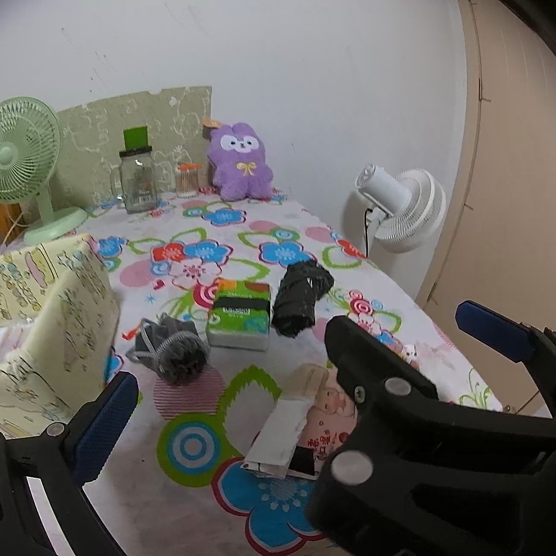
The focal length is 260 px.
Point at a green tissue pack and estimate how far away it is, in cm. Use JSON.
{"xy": [238, 321], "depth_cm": 22.5}
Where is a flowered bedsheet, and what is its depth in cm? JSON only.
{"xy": [172, 489], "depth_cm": 13.5}
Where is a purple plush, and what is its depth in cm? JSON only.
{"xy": [236, 153], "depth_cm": 52.7}
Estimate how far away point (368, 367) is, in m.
0.076
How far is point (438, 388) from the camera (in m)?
0.187
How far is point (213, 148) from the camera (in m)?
0.542
